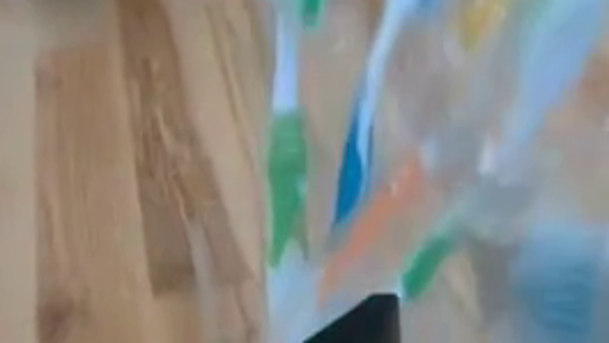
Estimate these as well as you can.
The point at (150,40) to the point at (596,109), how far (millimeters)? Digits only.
253
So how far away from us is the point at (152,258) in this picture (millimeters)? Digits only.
338
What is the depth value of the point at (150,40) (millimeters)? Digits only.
453
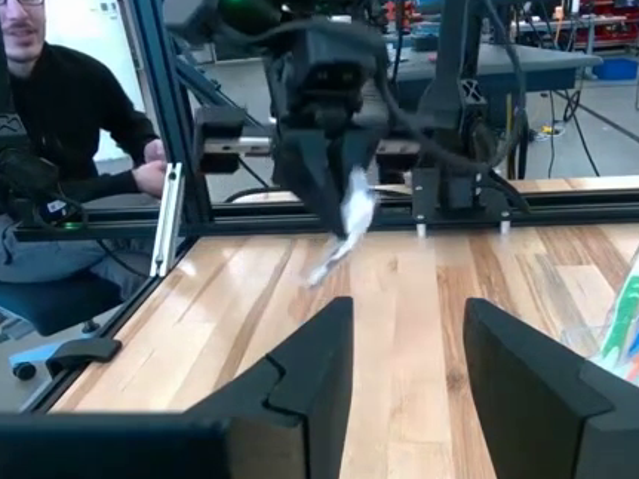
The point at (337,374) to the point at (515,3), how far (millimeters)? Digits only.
1068
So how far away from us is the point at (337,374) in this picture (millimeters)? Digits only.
79
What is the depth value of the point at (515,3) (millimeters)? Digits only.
936
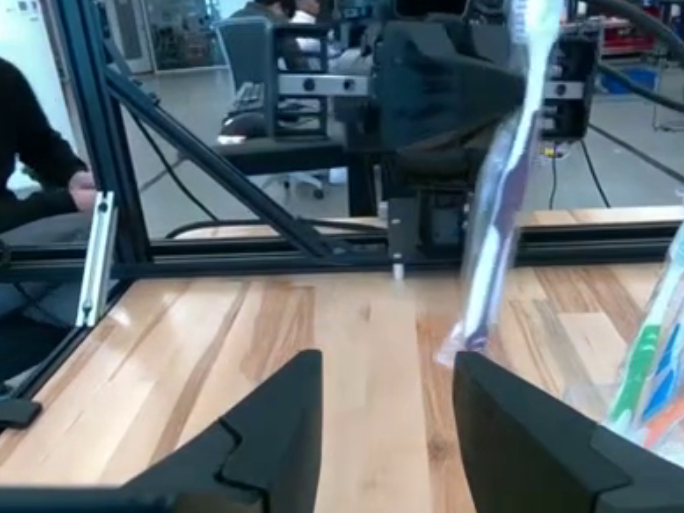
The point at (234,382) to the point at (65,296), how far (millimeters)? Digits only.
417
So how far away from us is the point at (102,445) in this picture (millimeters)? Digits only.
405
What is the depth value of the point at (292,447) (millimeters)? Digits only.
70
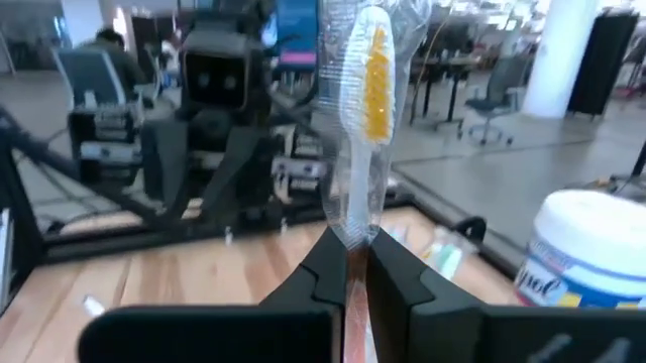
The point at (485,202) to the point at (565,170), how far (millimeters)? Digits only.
1519
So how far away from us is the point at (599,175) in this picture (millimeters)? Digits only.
3462
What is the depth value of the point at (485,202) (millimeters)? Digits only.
2852
